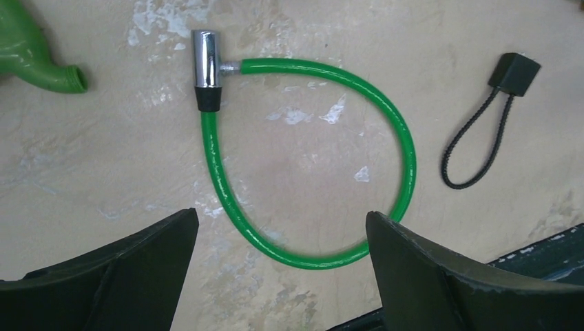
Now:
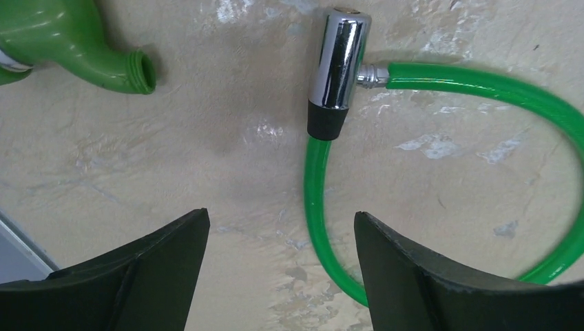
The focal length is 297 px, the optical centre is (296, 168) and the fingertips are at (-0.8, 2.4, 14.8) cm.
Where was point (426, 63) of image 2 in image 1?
[264, 58]
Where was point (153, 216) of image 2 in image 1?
[89, 204]
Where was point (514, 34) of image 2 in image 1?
[311, 39]
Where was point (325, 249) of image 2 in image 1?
[237, 213]
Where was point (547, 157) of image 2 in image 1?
[364, 114]
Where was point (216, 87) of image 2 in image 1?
[132, 88]
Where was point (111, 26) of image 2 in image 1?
[55, 52]
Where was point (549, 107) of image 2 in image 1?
[346, 78]
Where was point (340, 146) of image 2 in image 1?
[226, 122]
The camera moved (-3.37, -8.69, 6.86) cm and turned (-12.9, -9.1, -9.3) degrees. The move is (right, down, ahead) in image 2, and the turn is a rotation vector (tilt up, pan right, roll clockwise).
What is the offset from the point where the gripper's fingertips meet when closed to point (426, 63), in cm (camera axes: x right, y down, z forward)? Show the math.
Same point in image 1: (264, 58)
Lens distortion: small
Without the rotation = (264, 58) rotated by (12.9, 9.1, 9.3) degrees = (337, -27)
Parallax in y = -27 - 63 = -90 px
Pixels from centre = -27 - 168 = -195 px
Depth = (focal length · move down - pixels from centre · move ahead) / parallax = (297 · (-8.69) - (-195) · 6.86) / (-90) = (-2580.93 - (-1337.7)) / (-90) = -1243.23 / (-90) = 13.8 cm
Right of the camera = (x - centre x) · depth / focal length = (426 - 296) · 13.8 / 297 = 6.0 cm
Down from the camera = (y - centre y) · depth / focal length = (63 - 168) · 13.8 / 297 = -4.9 cm
From the fingertips = (right, down, depth) - fingertips = (6.0, -4.9, 13.8) - (-0.8, 2.4, 14.8) = (6.8, -7.3, -1.0) cm
Would closing now pinch that exact spot? no
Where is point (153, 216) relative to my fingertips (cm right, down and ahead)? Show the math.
Same point in image 1: (89, 204)
Lens distortion: small
Without the rotation = (89, 204) rotated by (12.9, 9.1, 9.3) degrees = (153, 109)
Parallax in y = 109 - 216 = -107 px
Pixels from centre = 109 - 168 = -59 px
Depth = (focal length · move down - pixels from centre · move ahead) / parallax = (297 · (-8.69) - (-59) · 6.86) / (-107) = (-2580.93 - (-404.74)) / (-107) = -2176.19 / (-107) = 20.3 cm
Right of the camera = (x - centre x) · depth / focal length = (153 - 296) · 20.3 / 297 = -9.8 cm
Down from the camera = (y - centre y) · depth / focal length = (216 - 168) · 20.3 / 297 = 3.3 cm
From the fingertips = (right, down, depth) - fingertips = (-9.8, 3.3, 20.3) - (-0.8, 2.4, 14.8) = (-9.0, 0.9, 5.5) cm
Would closing now pinch that exact spot? no
